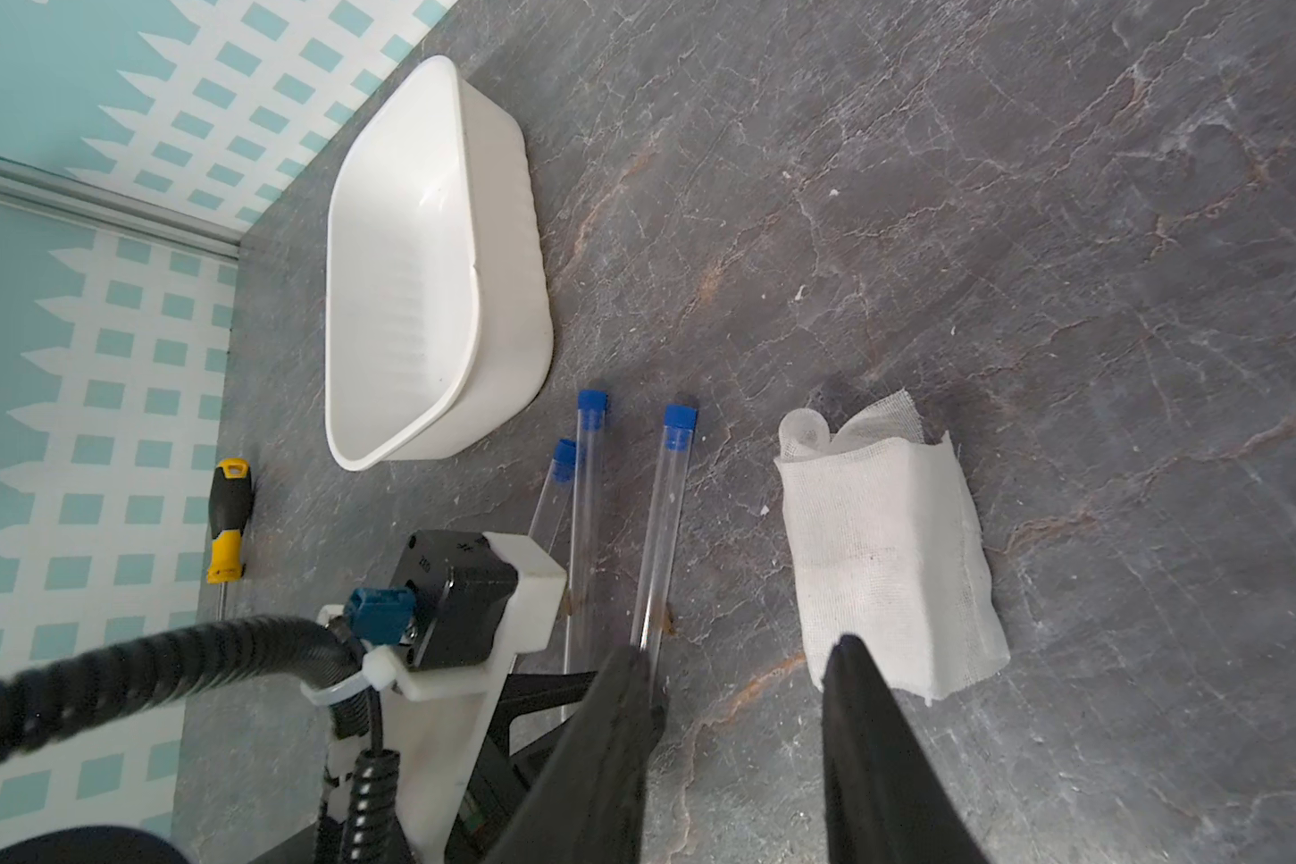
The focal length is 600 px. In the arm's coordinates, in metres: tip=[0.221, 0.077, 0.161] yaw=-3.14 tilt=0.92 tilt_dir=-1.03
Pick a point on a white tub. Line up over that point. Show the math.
White tub: pixel (506, 249)
Spot straight below the gripper: (952, 617)
Offset right in the picture ≈ -0.238 m
Offset up in the picture ≈ 0.177 m
Picture right, in the arm's axes = (cos(yaw), sin(yaw)) = (cos(-3.14), sin(-3.14)) = (-1.000, -0.002)
Picture up, in the arm's axes = (-sin(yaw), cos(yaw)) = (0.002, -1.000)
Move = offset right × picture right + offset up × picture up = -0.238 × (-1.000, -0.002) + 0.177 × (0.002, -1.000) = (0.238, -0.177) m
Goal = tip + move = (0.221, 0.077) + (0.238, -0.177) = (0.459, -0.100) m
Length of the move = √(0.238² + (-0.177)²) = 0.297 m
Lined up before moving (within 0.02 m)? 0.297 ≥ 0.02, so no
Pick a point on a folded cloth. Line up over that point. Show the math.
Folded cloth: pixel (887, 557)
Spot straight below the gripper: (952, 617)
Offset right in the picture ≈ -0.016 m
Offset up in the picture ≈ 0.018 m
Picture right, in the arm's axes = (cos(yaw), sin(yaw)) = (cos(-3.14), sin(-3.14)) = (-1.000, -0.002)
Picture up, in the arm's axes = (-sin(yaw), cos(yaw)) = (0.002, -1.000)
Move = offset right × picture right + offset up × picture up = -0.016 × (-1.000, -0.002) + 0.018 × (0.002, -1.000) = (0.016, -0.018) m
Goal = tip + move = (0.221, 0.077) + (0.016, -0.018) = (0.237, 0.059) m
Length of the move = √(0.016² + (-0.018)²) = 0.024 m
Lined up before moving (within 0.02 m)? 0.024 ≥ 0.02, so no
